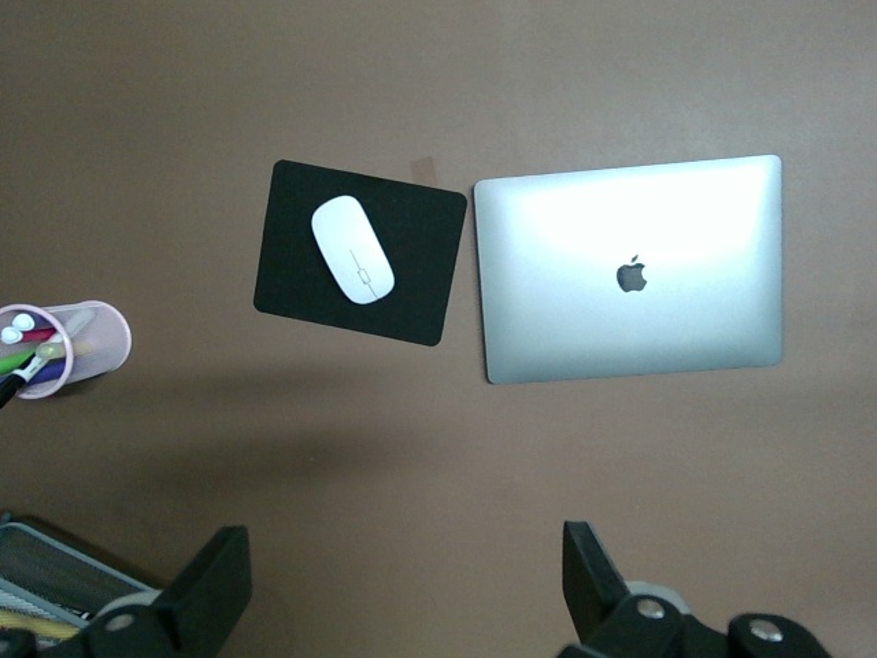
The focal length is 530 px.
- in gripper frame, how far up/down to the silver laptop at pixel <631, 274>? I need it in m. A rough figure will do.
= 0.09 up
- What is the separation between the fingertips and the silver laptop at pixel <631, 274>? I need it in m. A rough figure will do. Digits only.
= 0.44
